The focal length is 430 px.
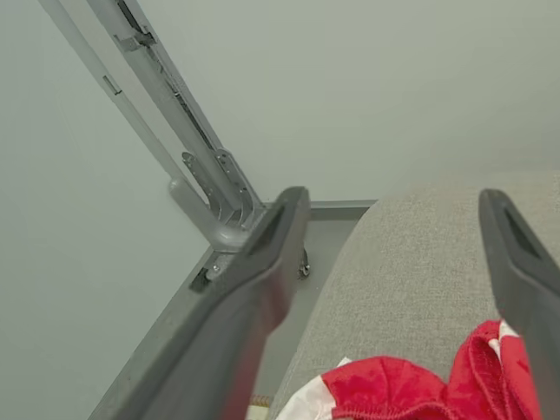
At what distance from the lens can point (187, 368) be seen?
6.7 centimetres

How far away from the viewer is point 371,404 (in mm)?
241

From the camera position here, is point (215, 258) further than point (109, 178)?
Yes

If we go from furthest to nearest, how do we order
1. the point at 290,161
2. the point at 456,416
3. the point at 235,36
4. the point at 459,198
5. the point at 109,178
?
the point at 290,161 → the point at 109,178 → the point at 235,36 → the point at 459,198 → the point at 456,416

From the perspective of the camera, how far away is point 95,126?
2.584ft

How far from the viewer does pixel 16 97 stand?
26.98 inches

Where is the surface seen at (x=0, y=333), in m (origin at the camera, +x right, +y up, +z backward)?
(-0.371, -0.166, -0.671)

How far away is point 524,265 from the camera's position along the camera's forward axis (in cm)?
7.3

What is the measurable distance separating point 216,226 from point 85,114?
344 mm

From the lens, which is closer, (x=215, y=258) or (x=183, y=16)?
(x=183, y=16)

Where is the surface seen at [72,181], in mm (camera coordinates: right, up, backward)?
(-323, 48, -758)

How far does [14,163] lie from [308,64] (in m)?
0.460

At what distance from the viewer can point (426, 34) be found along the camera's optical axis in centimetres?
58.6

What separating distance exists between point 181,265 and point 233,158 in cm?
25.6

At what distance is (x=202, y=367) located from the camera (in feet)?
0.223

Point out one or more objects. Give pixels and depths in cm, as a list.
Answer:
- pale wall [432, 9]: 55.5 cm

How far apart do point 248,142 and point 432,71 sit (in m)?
0.446

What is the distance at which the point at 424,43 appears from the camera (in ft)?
1.959
